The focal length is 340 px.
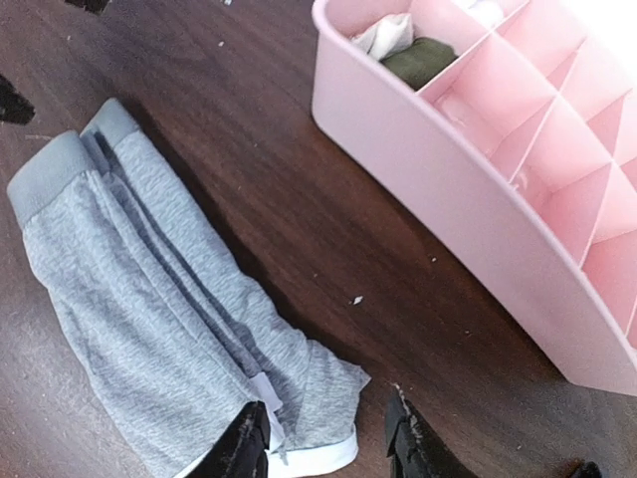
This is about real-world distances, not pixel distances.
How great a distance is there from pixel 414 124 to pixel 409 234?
3.15 inches

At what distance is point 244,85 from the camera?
20.5 centimetres

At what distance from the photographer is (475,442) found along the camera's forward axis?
171 mm

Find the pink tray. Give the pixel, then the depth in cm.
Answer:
(428, 169), 15.1 cm

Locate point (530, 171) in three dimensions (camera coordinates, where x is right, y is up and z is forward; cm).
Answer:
(15.7, 5.0, 22.1)

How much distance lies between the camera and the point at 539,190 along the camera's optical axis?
21.9 centimetres

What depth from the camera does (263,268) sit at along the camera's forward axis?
0.178m

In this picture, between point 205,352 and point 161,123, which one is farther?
point 161,123

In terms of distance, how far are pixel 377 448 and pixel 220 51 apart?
277mm

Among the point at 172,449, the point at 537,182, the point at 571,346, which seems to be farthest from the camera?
the point at 537,182

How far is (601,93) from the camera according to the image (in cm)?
21.1

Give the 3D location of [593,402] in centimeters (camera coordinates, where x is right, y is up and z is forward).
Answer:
(22.2, -13.6, 19.1)

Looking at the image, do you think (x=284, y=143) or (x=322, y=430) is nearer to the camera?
(x=322, y=430)

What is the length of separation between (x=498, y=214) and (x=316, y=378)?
11.3 cm

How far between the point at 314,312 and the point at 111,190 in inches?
5.02

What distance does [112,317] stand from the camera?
141 millimetres

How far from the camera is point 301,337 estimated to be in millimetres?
160

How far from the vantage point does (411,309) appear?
18.6cm
